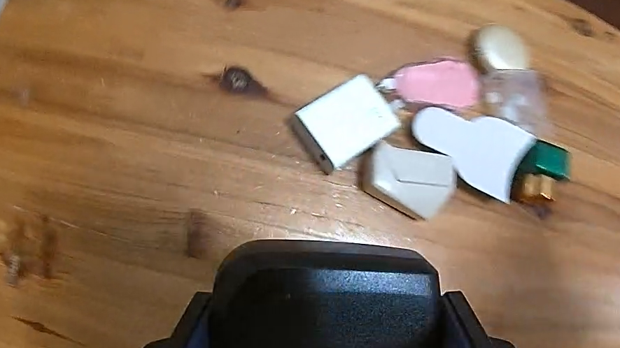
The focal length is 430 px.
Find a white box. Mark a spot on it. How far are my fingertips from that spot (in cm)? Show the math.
Where the fingertips would meet: at (325, 302), depth ≈ 13.1 cm
White box: at (349, 119), depth ≈ 26.9 cm
Forward = object depth - fingertip depth = 26.9 - 13.1 = 13.8 cm
Right of the fingertips ≈ 1.5 cm
Down from the fingertips ≈ -8.0 cm
Straight-line distance = sqrt(forward^2 + right^2 + down^2) = sqrt(13.8^2 + 1.5^2 + (-8.0)^2) = 16.0 cm
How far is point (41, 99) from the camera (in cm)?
25.9
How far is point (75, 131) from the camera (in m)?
0.261
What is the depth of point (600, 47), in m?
0.362
